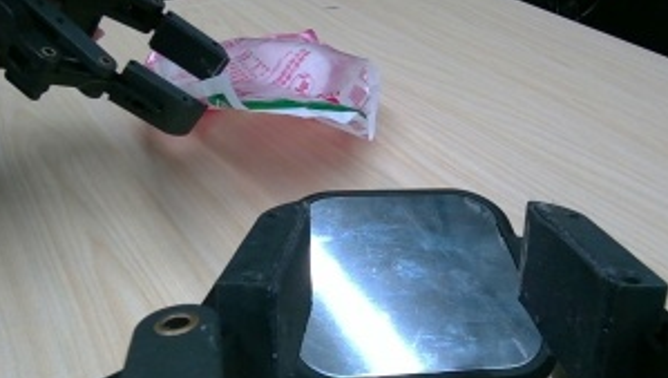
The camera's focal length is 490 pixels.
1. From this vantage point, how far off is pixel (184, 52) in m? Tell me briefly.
Roughly 0.282 m.
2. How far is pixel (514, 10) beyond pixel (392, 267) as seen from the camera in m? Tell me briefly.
By about 0.416 m.
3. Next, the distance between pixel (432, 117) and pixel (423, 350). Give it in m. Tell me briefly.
Looks like 0.269 m.
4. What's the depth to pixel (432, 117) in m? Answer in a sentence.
I'd say 0.365 m.
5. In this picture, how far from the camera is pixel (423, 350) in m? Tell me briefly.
Roughly 0.119 m.
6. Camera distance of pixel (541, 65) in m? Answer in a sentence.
Its depth is about 0.444 m.
